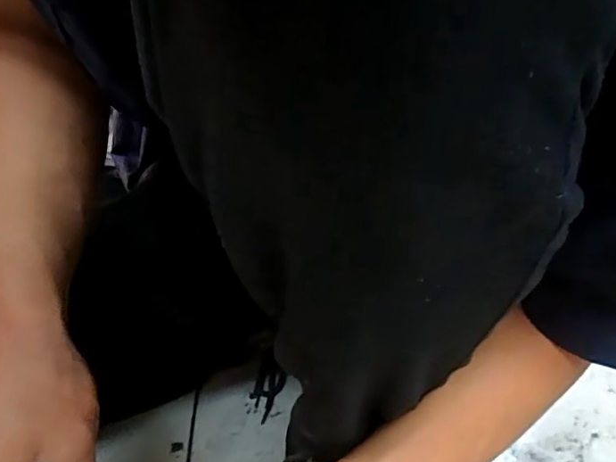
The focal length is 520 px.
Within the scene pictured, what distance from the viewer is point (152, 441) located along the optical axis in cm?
50.5

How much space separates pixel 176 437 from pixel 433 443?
1.016ft

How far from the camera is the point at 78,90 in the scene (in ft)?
1.15

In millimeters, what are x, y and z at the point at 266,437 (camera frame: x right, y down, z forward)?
(-40, 208, 513)

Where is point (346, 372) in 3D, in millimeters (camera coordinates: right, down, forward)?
(22, 78, 281)

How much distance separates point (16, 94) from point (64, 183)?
0.07 metres

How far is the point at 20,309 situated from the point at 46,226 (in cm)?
5.3

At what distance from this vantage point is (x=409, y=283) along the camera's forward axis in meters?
0.26

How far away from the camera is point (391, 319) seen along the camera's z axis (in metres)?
0.27

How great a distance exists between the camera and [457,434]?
299mm

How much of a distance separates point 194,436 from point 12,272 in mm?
296

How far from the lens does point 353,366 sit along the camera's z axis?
28.0cm

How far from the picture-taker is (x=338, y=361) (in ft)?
0.94

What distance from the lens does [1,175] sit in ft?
1.07

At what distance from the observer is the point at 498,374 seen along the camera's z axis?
31.0cm

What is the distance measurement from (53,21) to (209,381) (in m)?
0.40

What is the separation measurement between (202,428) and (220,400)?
3.5 cm

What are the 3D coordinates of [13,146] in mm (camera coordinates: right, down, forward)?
(-180, -50, 333)
